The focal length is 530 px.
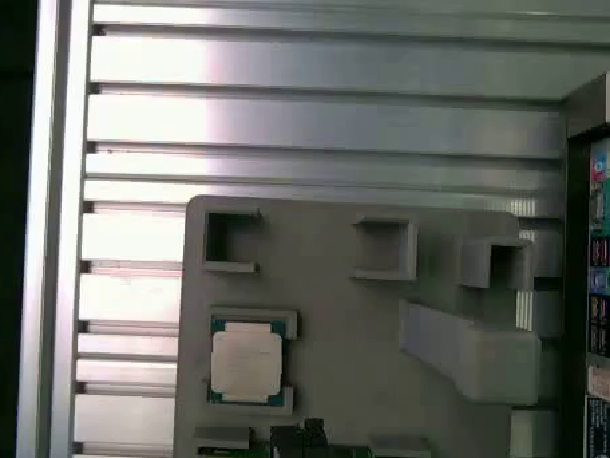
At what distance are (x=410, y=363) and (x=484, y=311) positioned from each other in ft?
0.196

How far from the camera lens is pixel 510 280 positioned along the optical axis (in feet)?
1.090

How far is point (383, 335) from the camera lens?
347 millimetres

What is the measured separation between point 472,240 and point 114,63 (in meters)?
0.259

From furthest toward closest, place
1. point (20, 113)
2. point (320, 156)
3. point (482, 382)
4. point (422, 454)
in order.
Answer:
point (20, 113) > point (320, 156) > point (422, 454) > point (482, 382)

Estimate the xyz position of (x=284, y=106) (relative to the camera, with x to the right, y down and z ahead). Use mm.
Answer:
(-14, -82, 356)

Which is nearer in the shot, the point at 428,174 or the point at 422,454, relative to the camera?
the point at 422,454

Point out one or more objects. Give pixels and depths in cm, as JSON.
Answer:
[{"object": "plate", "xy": [351, 301], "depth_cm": 34.6}, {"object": "cpu", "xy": [246, 359], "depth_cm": 32.5}]

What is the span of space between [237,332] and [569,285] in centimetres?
21.2

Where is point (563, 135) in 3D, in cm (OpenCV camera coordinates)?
(17.2, -6.2, 36.5)

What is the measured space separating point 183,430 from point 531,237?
0.858ft

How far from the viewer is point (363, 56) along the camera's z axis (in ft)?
1.184

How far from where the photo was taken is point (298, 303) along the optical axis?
0.344m

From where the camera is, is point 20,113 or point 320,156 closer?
point 320,156

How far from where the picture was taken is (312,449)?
0.467 ft

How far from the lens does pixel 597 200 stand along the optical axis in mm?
338

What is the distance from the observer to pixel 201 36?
1.167 ft

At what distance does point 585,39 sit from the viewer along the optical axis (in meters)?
0.371
